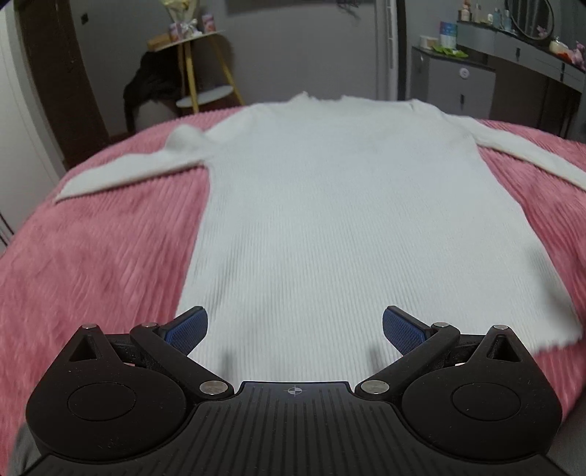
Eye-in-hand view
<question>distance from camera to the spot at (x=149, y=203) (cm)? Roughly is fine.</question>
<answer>34 centimetres.</answer>
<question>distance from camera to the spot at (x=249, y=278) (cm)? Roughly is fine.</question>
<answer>24 centimetres.</answer>
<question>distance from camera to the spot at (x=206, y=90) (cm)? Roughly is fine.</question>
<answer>155 centimetres.</answer>
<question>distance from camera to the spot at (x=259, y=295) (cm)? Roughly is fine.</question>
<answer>22 centimetres.</answer>
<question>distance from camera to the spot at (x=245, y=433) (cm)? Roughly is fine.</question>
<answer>5 centimetres.</answer>
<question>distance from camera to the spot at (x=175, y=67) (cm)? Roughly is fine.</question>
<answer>139 centimetres.</answer>
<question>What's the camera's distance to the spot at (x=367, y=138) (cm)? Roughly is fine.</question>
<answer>37 centimetres.</answer>
